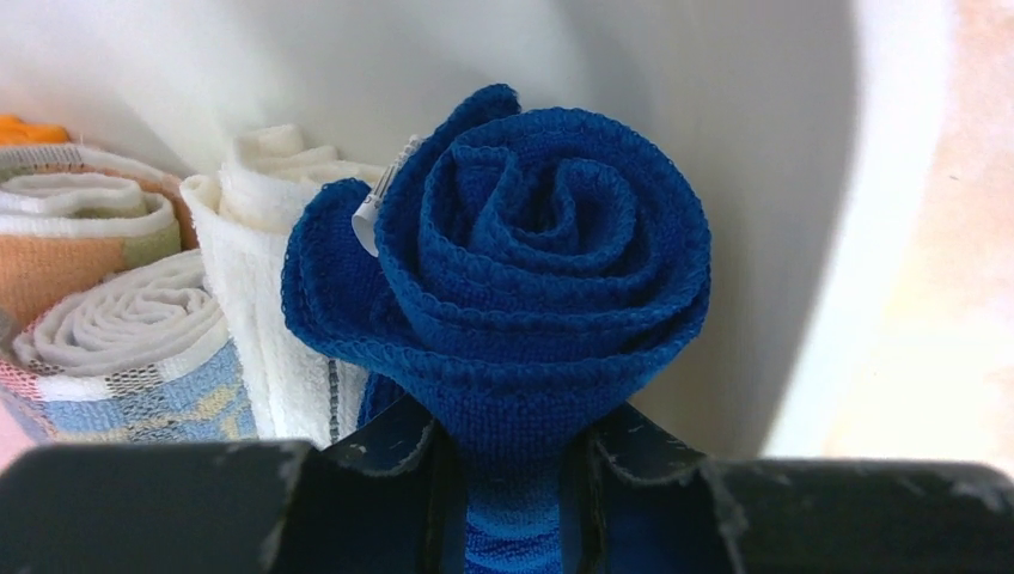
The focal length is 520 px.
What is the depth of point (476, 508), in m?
0.101
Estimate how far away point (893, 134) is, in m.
0.122
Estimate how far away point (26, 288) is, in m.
0.143
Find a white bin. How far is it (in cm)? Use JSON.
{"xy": [783, 90], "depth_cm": 12.4}
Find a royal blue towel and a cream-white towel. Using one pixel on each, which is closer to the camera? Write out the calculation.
Royal blue towel: at (526, 301), depth ≈ 8.6 cm
Cream-white towel: at (248, 202), depth ≈ 12.2 cm
Depths: 8.6 < 12.2
Closer: royal blue towel
